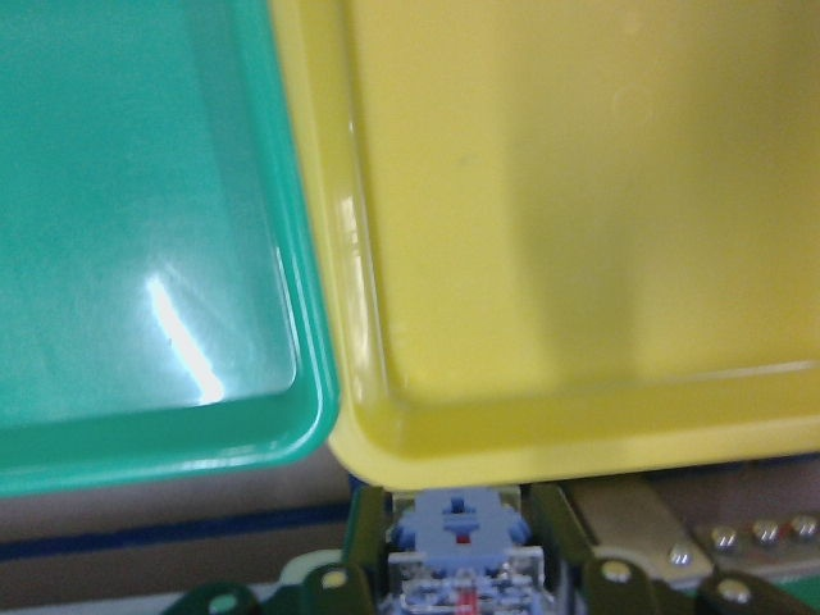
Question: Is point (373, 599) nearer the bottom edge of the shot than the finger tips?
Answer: yes

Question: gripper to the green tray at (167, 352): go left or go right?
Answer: left

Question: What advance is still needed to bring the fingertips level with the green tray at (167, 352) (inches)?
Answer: 3.6 inches

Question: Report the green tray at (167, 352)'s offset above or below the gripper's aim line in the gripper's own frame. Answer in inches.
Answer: up 1.1 inches

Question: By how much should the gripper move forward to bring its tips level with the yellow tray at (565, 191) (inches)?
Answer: 3.4 inches

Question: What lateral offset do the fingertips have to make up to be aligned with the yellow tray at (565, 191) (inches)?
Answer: right 1.9 inches

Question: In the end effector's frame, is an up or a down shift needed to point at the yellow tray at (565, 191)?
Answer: up

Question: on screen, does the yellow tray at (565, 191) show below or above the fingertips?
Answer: above

